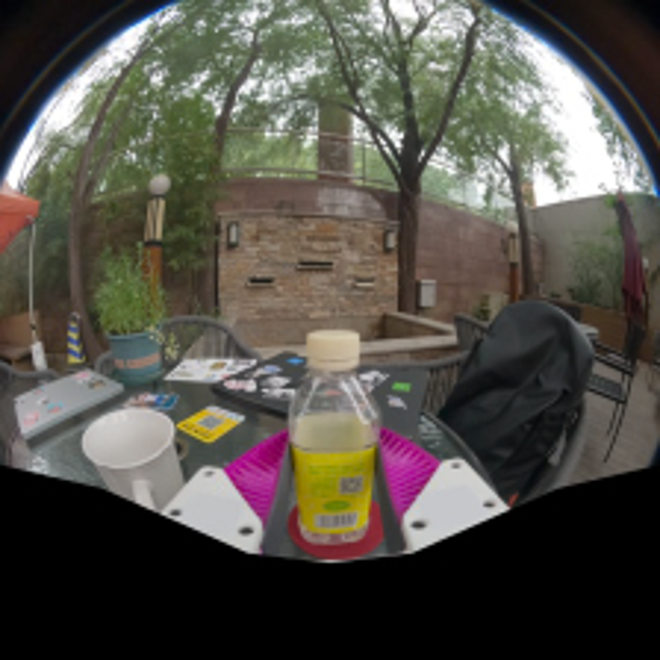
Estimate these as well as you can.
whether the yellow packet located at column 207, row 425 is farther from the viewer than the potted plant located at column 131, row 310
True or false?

False

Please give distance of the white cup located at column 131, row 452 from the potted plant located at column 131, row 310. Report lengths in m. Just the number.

0.40

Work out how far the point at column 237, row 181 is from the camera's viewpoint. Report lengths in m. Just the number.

2.95

